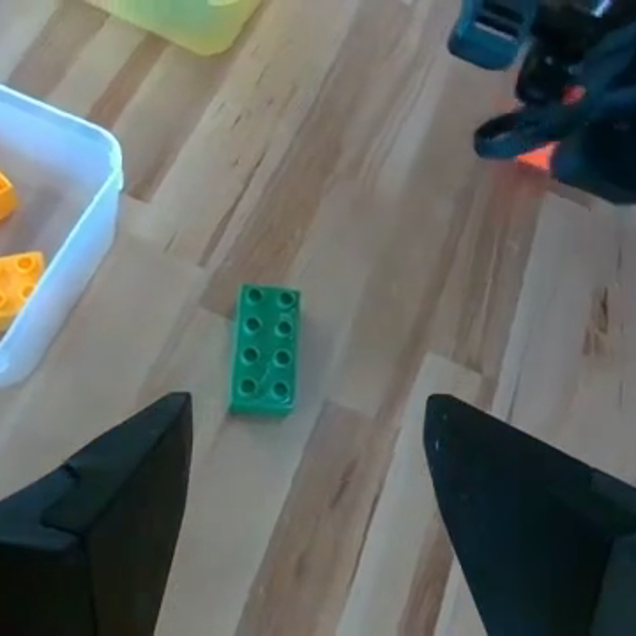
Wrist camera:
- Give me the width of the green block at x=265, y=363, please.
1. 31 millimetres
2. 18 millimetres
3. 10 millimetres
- 1
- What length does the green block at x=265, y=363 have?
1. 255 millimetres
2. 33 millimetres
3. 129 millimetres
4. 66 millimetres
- 4
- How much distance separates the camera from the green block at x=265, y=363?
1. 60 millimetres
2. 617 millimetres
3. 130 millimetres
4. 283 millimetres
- 4
